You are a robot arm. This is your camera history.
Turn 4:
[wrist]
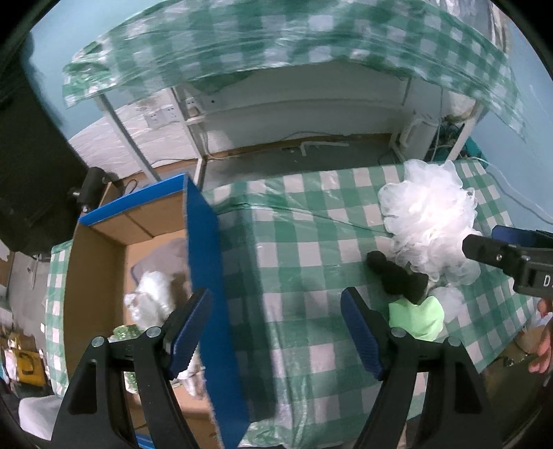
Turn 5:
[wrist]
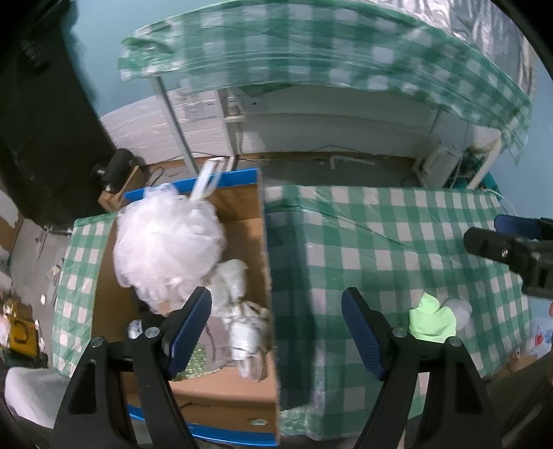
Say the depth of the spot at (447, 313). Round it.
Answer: ~0.22 meters
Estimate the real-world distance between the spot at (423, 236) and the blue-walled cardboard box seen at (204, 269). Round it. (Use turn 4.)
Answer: ~0.25 meters
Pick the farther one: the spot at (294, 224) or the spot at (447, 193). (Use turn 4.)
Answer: the spot at (294, 224)
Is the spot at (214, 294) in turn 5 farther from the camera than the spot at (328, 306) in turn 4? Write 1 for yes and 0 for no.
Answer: 0
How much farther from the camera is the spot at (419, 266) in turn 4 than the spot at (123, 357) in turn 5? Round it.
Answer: 0.17 meters
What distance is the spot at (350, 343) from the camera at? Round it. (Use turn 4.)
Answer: ~0.22 meters
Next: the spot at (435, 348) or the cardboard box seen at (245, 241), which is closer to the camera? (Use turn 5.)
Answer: the spot at (435, 348)
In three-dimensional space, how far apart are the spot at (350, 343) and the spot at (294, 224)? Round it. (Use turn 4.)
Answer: ~0.18 meters
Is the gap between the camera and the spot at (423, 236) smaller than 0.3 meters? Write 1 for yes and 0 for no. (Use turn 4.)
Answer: 1
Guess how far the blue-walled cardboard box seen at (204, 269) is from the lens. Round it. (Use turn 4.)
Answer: ~0.21 meters
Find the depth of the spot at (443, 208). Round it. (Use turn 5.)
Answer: ~0.34 meters
